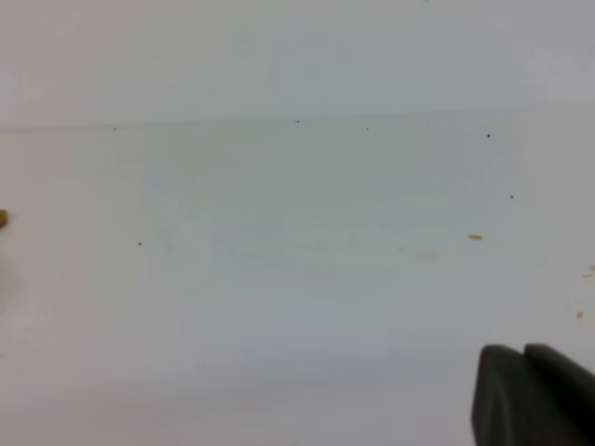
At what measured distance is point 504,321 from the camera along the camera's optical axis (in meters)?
0.308

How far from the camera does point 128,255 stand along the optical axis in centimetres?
34.8

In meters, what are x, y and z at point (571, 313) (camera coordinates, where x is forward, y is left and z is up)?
(0.311, -0.155, -0.040)

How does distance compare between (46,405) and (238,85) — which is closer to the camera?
(46,405)

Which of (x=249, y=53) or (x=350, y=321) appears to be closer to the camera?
(x=350, y=321)

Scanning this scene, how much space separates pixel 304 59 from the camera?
17.59 inches

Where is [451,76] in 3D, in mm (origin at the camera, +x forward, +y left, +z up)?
(450, -130, 129)

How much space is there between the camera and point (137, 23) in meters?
0.433

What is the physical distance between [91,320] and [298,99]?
24.1 centimetres

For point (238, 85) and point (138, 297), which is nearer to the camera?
point (138, 297)

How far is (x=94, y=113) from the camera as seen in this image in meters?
0.454

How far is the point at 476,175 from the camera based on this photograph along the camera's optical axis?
390mm

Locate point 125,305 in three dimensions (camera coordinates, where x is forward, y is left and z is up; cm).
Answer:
(32.2, 9.2, -3.7)

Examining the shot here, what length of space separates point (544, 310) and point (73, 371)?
0.824ft

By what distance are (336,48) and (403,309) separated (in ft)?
0.752

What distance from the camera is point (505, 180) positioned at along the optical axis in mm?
385

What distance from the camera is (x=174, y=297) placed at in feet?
1.068

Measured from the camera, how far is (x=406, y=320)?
1.018 feet

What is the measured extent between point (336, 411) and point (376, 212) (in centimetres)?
14.5

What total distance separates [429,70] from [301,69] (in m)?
0.100

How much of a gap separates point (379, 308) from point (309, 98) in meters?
0.209
